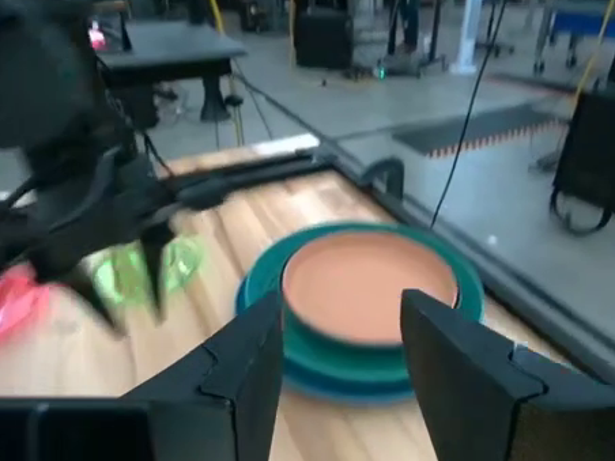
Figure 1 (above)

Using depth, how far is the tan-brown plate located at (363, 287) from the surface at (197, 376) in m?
0.45
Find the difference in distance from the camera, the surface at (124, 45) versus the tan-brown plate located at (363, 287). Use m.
0.56
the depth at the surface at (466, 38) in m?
4.62
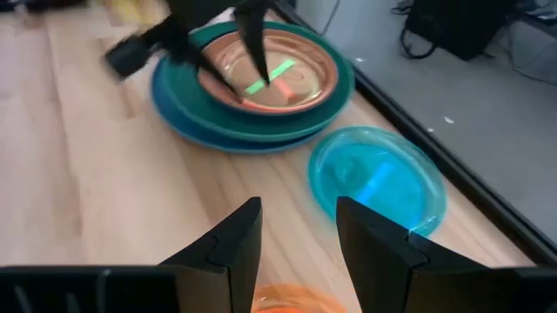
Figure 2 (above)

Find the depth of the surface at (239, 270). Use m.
0.07
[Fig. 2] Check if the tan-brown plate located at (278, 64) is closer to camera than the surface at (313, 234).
No.
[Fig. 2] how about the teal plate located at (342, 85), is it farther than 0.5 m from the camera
No.
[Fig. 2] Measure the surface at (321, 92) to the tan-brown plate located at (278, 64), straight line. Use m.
0.09
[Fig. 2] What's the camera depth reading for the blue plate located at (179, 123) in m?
0.33
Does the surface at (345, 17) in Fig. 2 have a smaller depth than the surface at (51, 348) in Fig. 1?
No.
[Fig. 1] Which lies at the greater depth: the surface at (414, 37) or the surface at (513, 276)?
surface at (414, 37)
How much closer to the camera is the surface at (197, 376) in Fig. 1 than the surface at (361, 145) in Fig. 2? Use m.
0.30
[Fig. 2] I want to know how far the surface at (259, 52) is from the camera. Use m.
0.27
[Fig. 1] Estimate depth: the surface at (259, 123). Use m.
3.43
